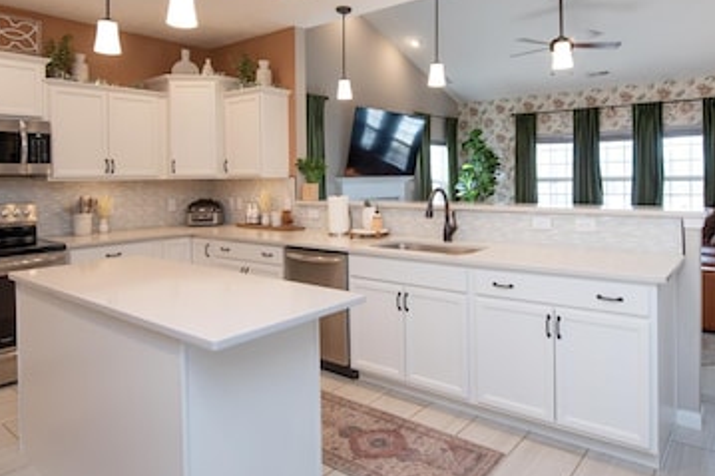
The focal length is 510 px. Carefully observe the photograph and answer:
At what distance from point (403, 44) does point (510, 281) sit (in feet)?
17.8

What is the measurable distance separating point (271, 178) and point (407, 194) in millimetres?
3509

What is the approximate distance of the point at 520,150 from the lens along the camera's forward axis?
334 inches

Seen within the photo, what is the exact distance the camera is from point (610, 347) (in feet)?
7.93

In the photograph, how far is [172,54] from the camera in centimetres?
504

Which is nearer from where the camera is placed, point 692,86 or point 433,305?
point 433,305

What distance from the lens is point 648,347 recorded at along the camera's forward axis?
230 centimetres

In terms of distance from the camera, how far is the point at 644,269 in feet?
7.81

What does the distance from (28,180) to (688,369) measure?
4.73 m

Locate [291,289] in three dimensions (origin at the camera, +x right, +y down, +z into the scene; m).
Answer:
(-0.27, 0.20, 2.20)

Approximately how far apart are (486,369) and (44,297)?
2.22m

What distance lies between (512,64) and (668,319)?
5484 millimetres

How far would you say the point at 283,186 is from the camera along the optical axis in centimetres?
476

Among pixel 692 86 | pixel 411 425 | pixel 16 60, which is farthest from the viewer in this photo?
pixel 692 86

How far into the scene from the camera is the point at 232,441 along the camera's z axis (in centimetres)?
189

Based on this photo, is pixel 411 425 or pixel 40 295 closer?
pixel 40 295

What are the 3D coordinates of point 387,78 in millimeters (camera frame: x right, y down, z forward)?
(452, -2360, 7160)

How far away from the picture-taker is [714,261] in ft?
16.8

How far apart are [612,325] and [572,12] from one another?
452 centimetres

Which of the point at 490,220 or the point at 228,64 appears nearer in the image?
the point at 490,220

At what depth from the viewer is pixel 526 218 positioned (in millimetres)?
3222

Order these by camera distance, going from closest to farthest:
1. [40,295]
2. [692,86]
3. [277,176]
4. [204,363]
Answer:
[204,363]
[40,295]
[277,176]
[692,86]

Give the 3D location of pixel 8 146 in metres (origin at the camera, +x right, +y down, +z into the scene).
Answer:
(-2.47, -0.68, 3.70)
